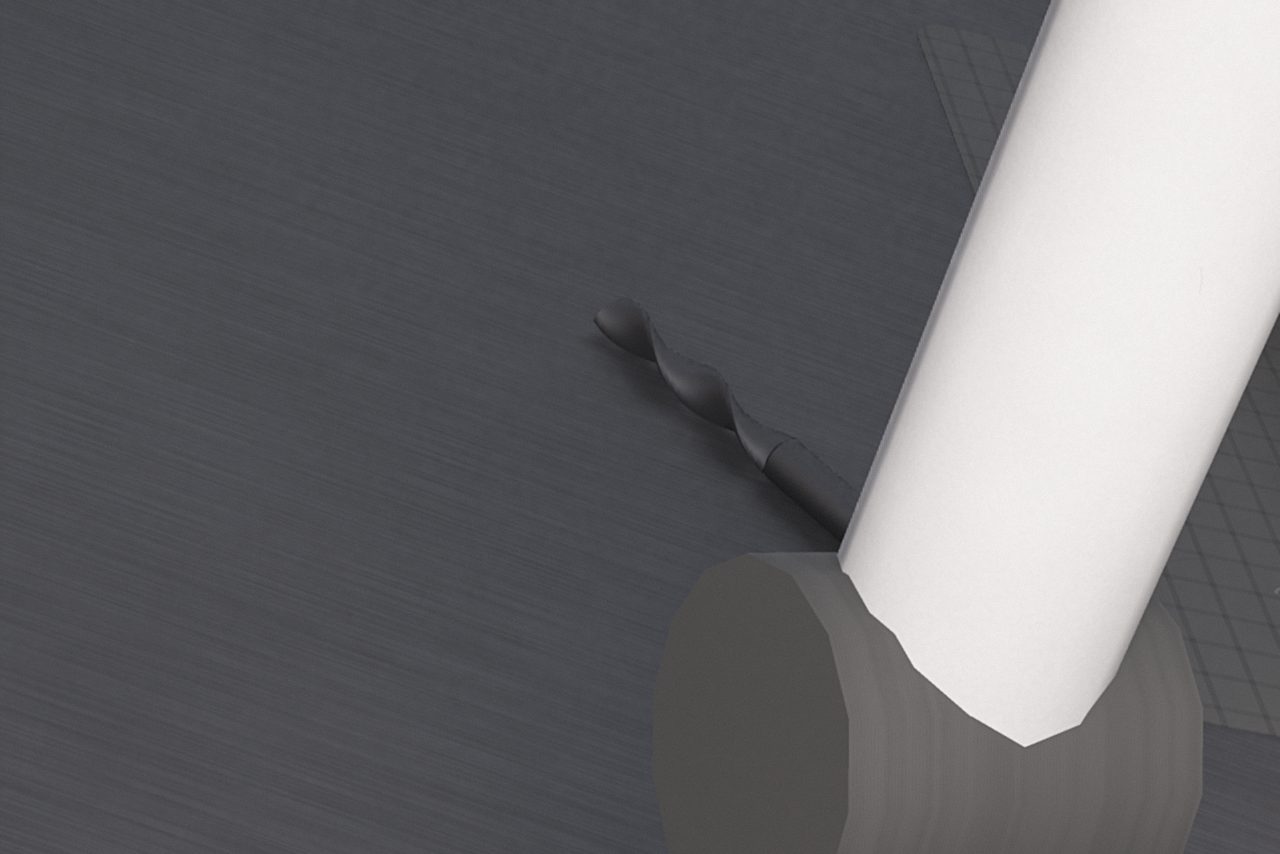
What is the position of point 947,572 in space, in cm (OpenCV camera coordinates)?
(3.9, 1.9, 38.8)

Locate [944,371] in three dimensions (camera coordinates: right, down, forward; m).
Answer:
(0.038, -0.007, 0.384)

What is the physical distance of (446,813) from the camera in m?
0.566

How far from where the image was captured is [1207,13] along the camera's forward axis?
0.348 m

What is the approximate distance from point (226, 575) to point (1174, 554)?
0.240 meters

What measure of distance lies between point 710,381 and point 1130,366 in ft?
1.104

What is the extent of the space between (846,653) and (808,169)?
44.7cm

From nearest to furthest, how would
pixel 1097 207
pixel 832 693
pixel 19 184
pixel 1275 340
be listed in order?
pixel 1097 207 < pixel 832 693 < pixel 19 184 < pixel 1275 340

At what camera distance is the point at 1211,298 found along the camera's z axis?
1.198 ft

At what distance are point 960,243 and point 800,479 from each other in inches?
11.69

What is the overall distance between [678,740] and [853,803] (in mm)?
44

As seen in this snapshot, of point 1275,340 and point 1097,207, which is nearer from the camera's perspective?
point 1097,207

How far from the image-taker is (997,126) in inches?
34.85

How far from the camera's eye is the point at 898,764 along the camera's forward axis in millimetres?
390

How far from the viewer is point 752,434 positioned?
693 millimetres

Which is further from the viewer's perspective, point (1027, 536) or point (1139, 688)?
point (1139, 688)

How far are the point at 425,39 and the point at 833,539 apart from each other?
21.4 centimetres

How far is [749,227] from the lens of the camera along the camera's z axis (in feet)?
2.588

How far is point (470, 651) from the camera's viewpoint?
0.608 meters

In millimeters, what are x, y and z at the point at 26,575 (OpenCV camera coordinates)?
(-118, 29, 584)

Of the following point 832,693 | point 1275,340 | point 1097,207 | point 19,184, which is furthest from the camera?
point 1275,340

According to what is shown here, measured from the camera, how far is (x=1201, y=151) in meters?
0.355
